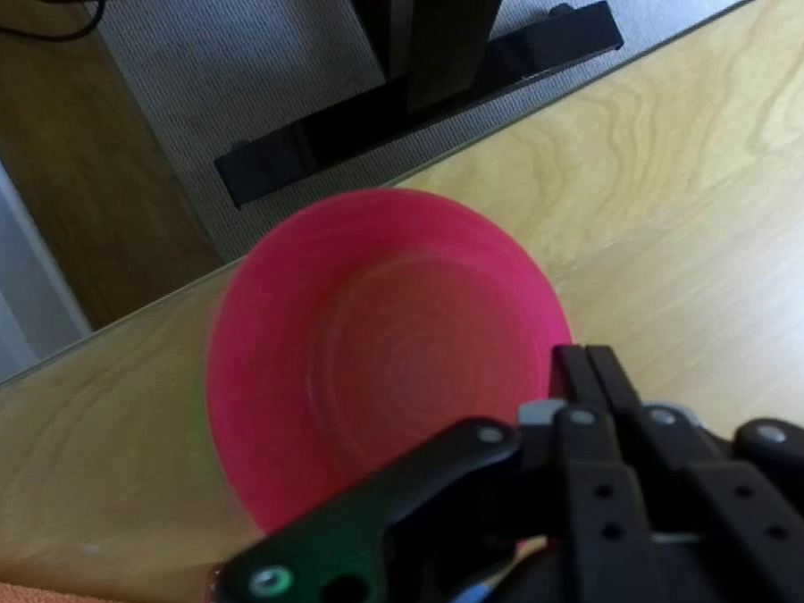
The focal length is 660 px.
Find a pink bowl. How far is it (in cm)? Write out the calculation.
Location: (392, 330)
Opposite edges: (207, 407), (530, 259)
Apparent size = √((530 − 207)² + (407 − 259)²) = 355 px
Real size ≈ 9.8 cm
Depth = focal length × real size ÷ apparent size = 660 × 9.8 ÷ 355 = 18.2 cm
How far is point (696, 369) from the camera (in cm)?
29.8
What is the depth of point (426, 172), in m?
0.286
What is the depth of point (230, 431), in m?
0.177
